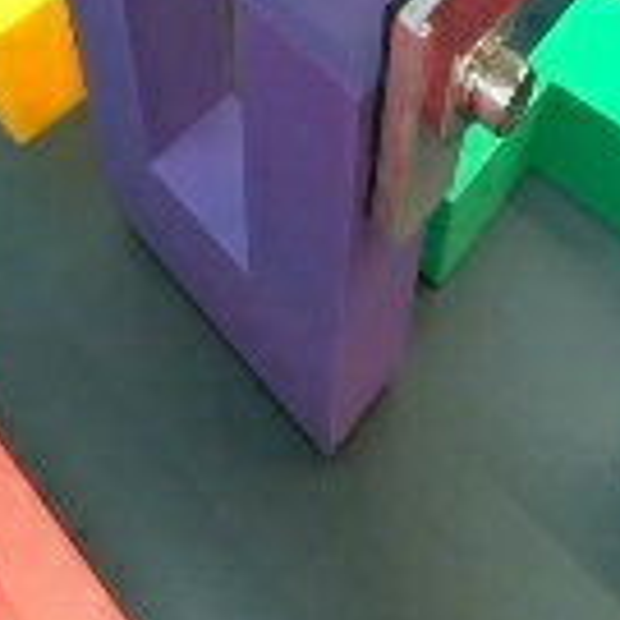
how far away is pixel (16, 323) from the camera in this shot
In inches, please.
8.7 in.

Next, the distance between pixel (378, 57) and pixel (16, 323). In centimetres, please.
14.6 cm.

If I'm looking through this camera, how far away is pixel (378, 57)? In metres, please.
0.125 m.

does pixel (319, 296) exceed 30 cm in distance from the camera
Nope.

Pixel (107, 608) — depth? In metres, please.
0.129 m.

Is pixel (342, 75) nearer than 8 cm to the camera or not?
Nope.

